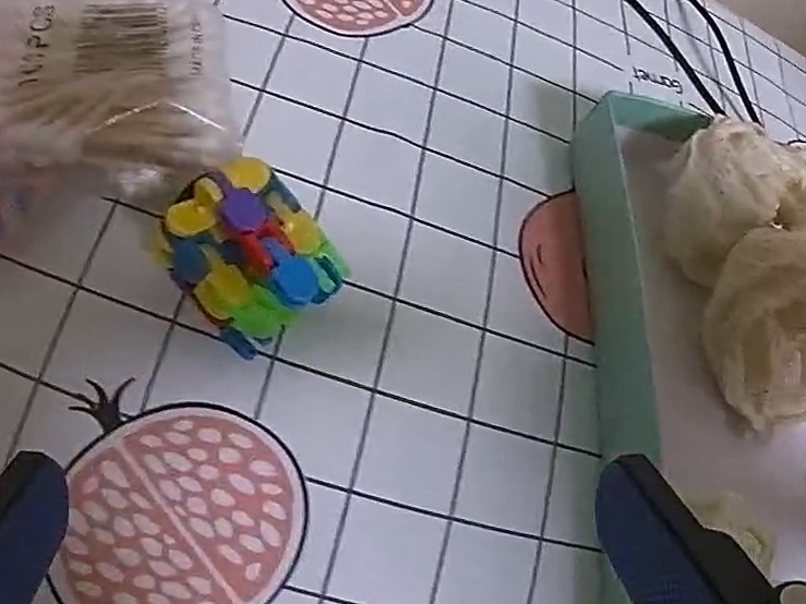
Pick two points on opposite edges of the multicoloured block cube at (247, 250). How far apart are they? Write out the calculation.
True size ≈ 3.6 cm
Endpoints: (188, 298), (302, 207)
Size in the image = √((302 - 188)² + (298 - 207)²) = 146 px
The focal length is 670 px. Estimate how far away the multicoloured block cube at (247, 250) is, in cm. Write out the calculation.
Depth = focal length × true size / size in the image = 670 × 3.6 / 146 = 16.5 cm
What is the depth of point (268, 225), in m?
0.15
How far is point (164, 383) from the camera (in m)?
0.17
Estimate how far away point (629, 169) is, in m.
0.23
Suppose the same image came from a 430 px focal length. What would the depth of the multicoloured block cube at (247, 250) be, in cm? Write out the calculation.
Depth = focal length × true size / size in the image = 430 × 3.6 / 146 = 10.6 cm
